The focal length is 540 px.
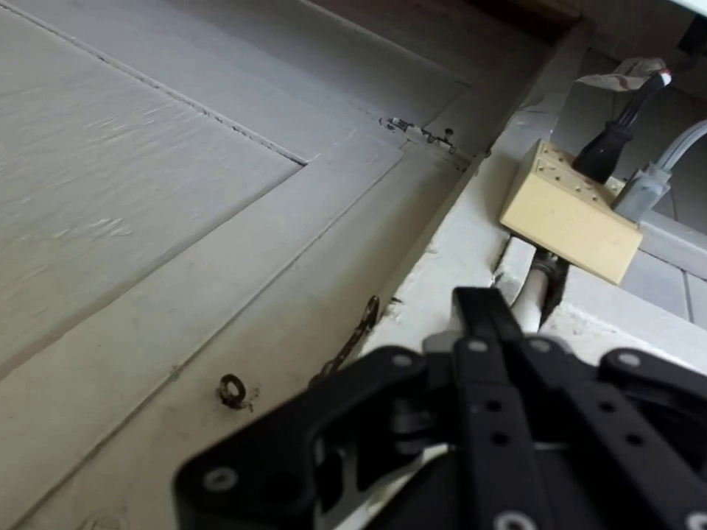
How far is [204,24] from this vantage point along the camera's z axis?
2.095ft

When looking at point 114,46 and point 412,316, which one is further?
point 114,46

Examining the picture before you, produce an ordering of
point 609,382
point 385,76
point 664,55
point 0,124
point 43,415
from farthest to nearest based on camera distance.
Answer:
point 664,55, point 385,76, point 0,124, point 43,415, point 609,382

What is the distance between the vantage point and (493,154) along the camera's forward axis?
45.4 centimetres

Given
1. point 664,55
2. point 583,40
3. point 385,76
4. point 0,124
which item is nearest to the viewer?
point 0,124

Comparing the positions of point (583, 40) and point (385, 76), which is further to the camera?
point (583, 40)

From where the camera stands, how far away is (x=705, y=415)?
3.98 inches

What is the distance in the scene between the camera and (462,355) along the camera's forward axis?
12.3 cm

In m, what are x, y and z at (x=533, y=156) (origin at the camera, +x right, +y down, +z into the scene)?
(0.128, -0.077, 0.381)

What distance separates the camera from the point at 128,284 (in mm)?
305

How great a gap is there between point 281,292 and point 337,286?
0.041m

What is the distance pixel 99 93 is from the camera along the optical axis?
0.452 metres

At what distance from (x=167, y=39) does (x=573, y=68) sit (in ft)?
1.906

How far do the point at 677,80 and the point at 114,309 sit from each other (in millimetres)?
1289

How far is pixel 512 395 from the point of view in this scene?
0.326ft

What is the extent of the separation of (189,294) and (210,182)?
0.122 m

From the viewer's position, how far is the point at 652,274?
1.564ft

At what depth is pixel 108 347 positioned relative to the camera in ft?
0.877

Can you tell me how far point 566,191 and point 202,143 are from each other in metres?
0.282

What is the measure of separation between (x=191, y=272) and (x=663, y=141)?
0.781 m

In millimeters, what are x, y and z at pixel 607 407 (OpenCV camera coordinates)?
(46, 26, 95)

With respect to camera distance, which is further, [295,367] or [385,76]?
[385,76]

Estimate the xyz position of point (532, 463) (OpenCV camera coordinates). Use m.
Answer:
(0.027, 0.030, 0.081)
